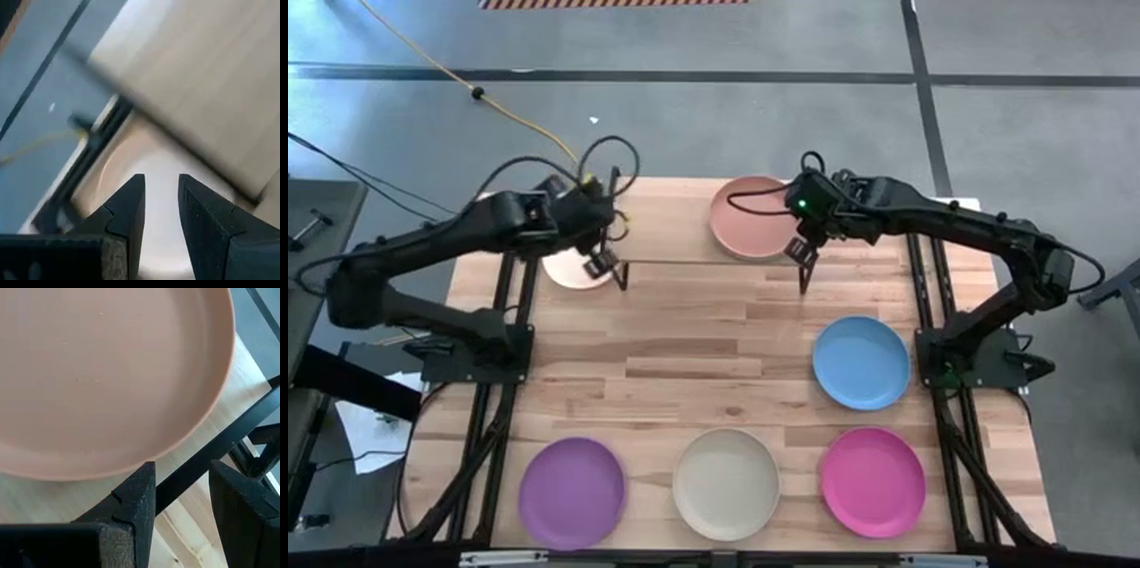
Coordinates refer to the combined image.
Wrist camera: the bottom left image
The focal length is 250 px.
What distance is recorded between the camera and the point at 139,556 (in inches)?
2.59

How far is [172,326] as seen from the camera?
0.526 feet

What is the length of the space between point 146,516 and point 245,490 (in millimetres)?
30

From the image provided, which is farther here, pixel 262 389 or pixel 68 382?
pixel 262 389

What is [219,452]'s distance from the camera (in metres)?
0.137

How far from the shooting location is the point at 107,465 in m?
0.126

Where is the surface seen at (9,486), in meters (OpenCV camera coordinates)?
(-0.134, 0.061, 0.270)

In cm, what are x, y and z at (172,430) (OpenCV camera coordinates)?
(1.8, 0.1, 14.0)

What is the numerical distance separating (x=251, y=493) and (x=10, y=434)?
0.115m

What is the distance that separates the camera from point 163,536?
1.008 ft

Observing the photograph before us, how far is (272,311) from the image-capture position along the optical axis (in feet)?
5.162

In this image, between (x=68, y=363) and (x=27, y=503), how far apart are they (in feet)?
0.616

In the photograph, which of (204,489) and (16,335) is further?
(204,489)

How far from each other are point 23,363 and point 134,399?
0.206 feet

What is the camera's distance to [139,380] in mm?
153

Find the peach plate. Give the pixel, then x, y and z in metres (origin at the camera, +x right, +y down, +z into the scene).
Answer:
[62, 374], at (-0.043, -0.030, 0.144)

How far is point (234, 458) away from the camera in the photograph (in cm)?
34.5

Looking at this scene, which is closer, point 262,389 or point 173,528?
point 262,389
